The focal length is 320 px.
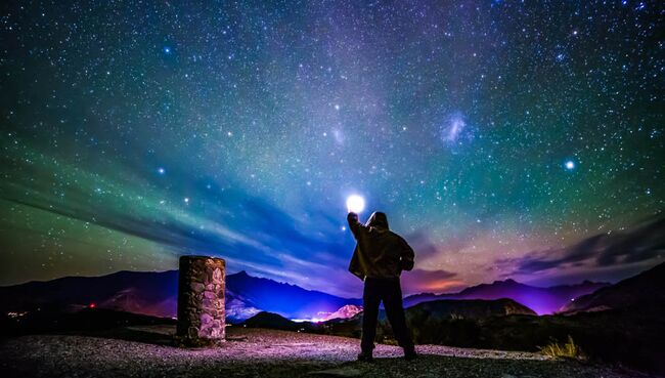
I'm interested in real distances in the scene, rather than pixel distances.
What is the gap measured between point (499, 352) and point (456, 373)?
3.54 meters

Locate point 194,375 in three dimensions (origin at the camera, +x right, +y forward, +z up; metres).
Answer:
(-1.81, 4.26, -2.45)

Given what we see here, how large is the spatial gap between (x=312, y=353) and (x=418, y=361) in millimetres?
2831

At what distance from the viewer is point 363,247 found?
5.63m

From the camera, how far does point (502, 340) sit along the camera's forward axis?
9.23 meters

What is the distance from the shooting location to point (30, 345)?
6.48 meters

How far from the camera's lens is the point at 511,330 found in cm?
938

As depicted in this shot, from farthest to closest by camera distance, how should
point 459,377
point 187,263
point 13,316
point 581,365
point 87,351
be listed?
point 13,316, point 187,263, point 87,351, point 581,365, point 459,377

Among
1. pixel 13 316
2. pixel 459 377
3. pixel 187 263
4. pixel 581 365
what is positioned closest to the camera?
pixel 459 377

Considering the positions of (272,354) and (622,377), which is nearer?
(622,377)

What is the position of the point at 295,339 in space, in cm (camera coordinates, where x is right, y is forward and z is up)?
(-121, 1049, -487)

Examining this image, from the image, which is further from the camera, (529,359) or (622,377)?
(529,359)

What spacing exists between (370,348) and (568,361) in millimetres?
3170

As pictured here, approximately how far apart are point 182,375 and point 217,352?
3174 millimetres

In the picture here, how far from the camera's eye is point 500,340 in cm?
930

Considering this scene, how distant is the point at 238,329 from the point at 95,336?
15.1 feet

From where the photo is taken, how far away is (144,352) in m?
6.59

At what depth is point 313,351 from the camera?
754cm

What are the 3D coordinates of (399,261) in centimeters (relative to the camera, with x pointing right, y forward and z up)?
(116, 561, -126)

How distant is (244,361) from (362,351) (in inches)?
85.9

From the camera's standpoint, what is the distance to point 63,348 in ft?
21.0

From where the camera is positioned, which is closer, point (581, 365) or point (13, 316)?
point (581, 365)

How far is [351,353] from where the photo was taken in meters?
7.05
